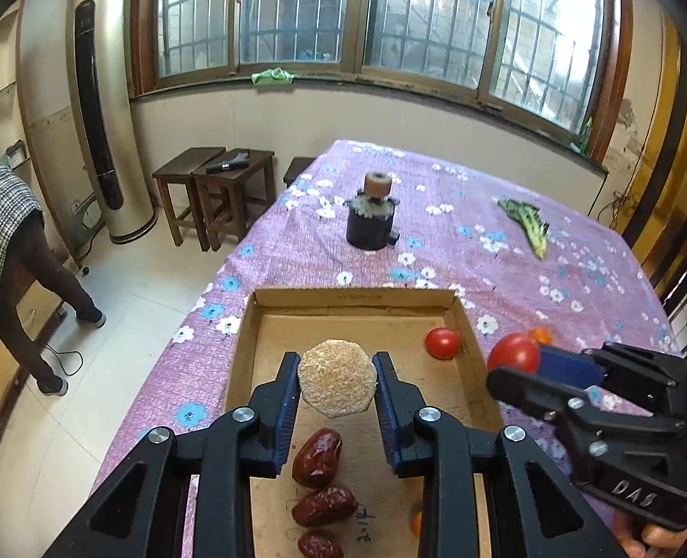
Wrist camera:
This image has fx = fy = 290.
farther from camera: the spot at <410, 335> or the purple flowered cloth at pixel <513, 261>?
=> The purple flowered cloth at pixel <513, 261> is the farther one.
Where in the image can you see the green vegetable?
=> <529, 226>
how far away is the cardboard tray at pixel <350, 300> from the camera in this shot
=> It's about 27.5 cm away.
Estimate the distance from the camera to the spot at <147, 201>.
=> About 151.4 cm from the camera.
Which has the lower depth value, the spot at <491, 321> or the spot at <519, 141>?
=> I'd say the spot at <491, 321>.
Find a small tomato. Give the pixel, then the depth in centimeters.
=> <443, 343>, 24.8 cm
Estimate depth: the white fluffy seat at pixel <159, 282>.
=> The camera can't see the white fluffy seat from here.
